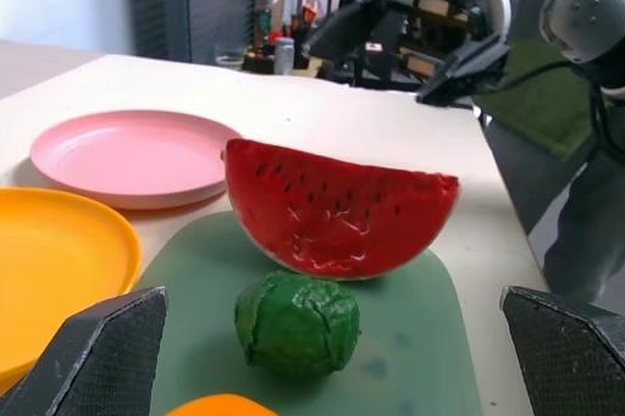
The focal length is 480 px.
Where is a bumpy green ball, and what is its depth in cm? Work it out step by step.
Location: (296, 320)
Edges: (234, 313), (356, 339)
Apparent span = sqrt((356 - 234)^2 + (339 - 313)^2) = 125 px
True span: about 6.2 cm
Depth = focal length * true span / apparent span = 480 * 6.2 / 125 = 23.8 cm
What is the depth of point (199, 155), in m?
0.48
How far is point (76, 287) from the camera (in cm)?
30.0
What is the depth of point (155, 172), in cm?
44.4
